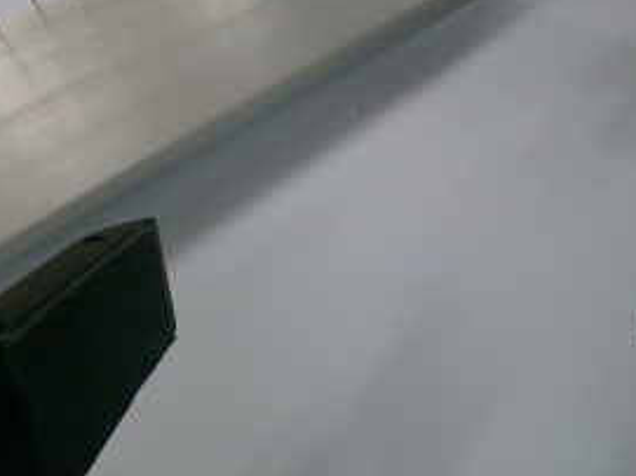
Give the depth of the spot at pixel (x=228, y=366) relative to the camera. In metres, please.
0.18 metres, roughly.
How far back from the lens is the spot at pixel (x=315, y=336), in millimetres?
I'd say 186 millimetres.
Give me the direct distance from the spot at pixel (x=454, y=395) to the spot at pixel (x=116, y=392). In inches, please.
Close to 5 inches.
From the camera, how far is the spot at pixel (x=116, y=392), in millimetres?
75 millimetres, roughly.
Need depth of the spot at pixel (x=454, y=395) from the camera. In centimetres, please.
About 17 centimetres.
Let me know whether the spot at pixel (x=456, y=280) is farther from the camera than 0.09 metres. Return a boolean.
true
